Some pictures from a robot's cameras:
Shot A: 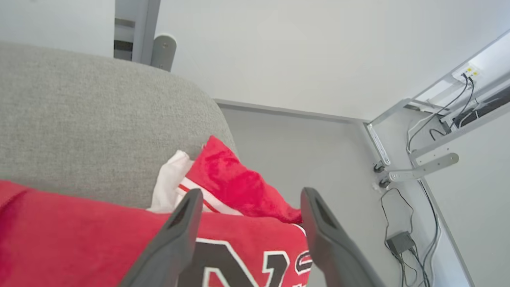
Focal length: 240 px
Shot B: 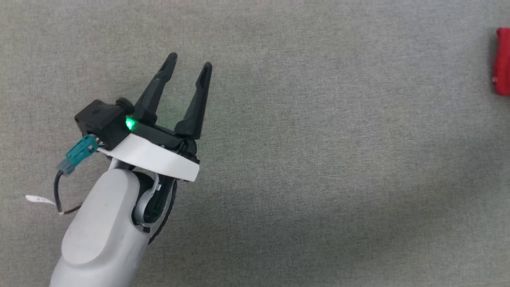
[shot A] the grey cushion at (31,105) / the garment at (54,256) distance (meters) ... 0.166
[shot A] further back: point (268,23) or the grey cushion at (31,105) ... point (268,23)
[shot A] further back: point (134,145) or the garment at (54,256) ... point (134,145)
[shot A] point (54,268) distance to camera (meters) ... 0.142
